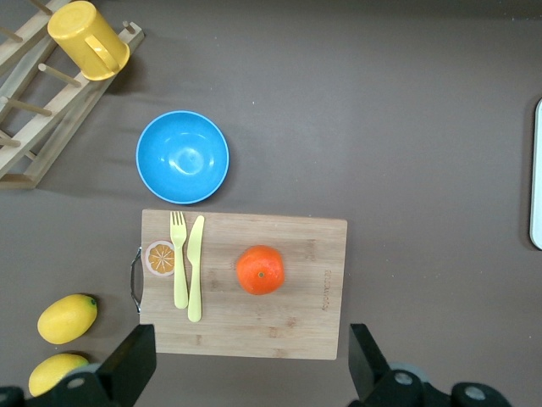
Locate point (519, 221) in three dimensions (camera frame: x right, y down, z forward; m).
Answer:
(0.417, 0.025, 0.552)

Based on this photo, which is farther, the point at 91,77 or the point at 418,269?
the point at 418,269

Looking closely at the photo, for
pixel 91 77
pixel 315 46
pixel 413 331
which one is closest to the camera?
pixel 91 77

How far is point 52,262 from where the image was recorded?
1.749 feet

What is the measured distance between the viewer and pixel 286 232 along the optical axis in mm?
528

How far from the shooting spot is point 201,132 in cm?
49.9

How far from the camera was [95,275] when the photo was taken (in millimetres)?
537

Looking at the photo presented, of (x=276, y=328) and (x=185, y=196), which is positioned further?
(x=276, y=328)

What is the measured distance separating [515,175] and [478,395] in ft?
1.905

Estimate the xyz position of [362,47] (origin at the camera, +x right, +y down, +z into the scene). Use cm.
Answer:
(14.3, -25.6, 52.2)

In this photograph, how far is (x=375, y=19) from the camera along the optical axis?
0.519m

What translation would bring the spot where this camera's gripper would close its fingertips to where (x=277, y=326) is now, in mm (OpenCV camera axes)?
(16, 133, 375)

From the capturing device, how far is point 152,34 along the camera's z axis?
511mm

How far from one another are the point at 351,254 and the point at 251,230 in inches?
6.71

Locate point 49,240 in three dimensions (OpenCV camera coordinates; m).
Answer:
(-0.366, 0.054, 0.530)

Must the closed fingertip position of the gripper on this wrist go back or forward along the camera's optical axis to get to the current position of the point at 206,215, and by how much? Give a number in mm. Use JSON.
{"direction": "forward", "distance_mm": 357}

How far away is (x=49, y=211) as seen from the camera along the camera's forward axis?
0.527 m

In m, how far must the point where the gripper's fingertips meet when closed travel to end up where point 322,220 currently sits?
0.376

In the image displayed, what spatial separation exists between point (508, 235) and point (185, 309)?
556 mm

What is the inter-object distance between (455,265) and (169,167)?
0.498 metres

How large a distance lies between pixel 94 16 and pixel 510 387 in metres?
0.859

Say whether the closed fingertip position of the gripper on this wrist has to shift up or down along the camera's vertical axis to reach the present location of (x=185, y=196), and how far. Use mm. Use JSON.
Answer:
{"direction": "up", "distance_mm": 79}

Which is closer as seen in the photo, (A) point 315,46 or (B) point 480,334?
(A) point 315,46

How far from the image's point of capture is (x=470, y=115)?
53.6cm

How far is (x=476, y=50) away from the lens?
52.8cm

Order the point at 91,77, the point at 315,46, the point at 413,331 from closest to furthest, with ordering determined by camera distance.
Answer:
the point at 91,77, the point at 315,46, the point at 413,331

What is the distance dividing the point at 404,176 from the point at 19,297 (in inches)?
26.15
